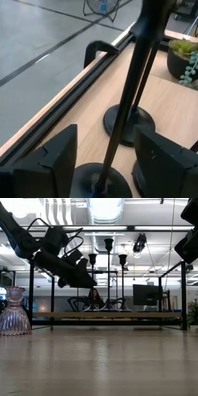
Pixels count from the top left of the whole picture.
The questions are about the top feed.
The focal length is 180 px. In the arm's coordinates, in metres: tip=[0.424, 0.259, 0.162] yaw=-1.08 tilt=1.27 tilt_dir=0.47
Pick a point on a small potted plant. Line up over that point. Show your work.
Small potted plant: pixel (196, 52)
Where the gripper would land: (101, 157)
Error right in the picture ~ 0.214 m
Error up in the picture ~ 0.280 m
Picture right, in the arm's axes = (cos(yaw), sin(yaw)) = (cos(-1.08), sin(-1.08)) = (0.471, -0.882)
Picture up, in the arm's axes = (-sin(yaw), cos(yaw)) = (0.882, 0.471)
Move = error right * picture right + error up * picture up = 0.214 * (0.471, -0.882) + 0.280 * (0.882, 0.471) = (0.348, -0.057) m
New position = tip + move = (0.424, 0.259) + (0.348, -0.057) = (0.772, 0.202) m
Distance to move = sqrt(0.348**2 + (-0.057)**2) = 0.353 m
Lined up to begin with (within 0.02 m)? 0.353 >= 0.02, so no
